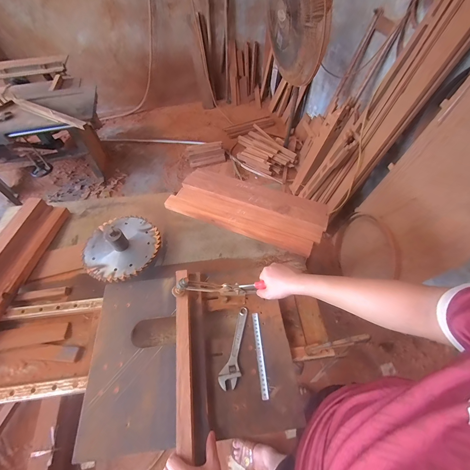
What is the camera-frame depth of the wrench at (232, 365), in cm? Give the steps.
Opposite edges: (247, 310), (222, 389)
Actual size parallel to the image plane ≈ 21.4 cm
Apparent size = √((247 − 222)² + (389 − 310)²) = 83 px
Focal length ≈ 240 px
Distance = focal length × actual size / apparent size = 240 × 21.4 / 83 = 61.9 cm
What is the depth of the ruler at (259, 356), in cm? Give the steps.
Opposite edges: (254, 312), (266, 401)
Actual size parallel to the image plane ≈ 22.8 cm
Apparent size = √((266 − 254)² + (401 − 312)²) = 90 px
Distance = focal length × actual size / apparent size = 240 × 22.8 / 90 = 60.8 cm
